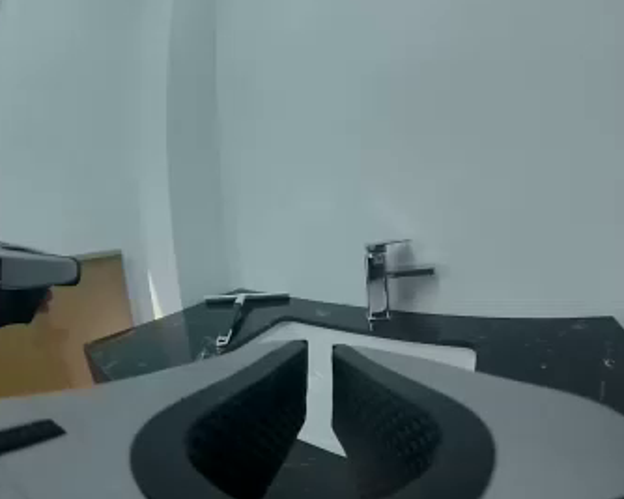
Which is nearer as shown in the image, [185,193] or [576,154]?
[576,154]

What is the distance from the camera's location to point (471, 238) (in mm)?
495

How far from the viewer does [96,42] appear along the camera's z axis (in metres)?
0.660

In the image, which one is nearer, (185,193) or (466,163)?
(466,163)

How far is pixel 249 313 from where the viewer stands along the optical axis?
67.9 centimetres

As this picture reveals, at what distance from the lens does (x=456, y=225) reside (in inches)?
19.94

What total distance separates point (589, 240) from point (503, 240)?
15.8 cm

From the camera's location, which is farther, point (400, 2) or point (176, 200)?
point (176, 200)

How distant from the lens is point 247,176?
0.782 meters

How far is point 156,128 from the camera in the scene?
2.375 ft

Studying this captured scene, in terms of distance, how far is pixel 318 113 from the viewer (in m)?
0.617

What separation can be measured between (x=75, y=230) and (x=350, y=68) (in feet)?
3.113

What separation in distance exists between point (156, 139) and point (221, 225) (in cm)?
32.2

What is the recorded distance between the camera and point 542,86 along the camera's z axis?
1.147 ft

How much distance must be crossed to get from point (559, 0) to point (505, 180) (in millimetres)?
362

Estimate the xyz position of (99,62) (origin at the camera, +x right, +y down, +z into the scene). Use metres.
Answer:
(-0.722, -0.587, 0.694)

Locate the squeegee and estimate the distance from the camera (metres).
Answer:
(236,301), 0.739 metres

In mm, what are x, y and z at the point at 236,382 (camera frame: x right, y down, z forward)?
(-22, 39, 80)
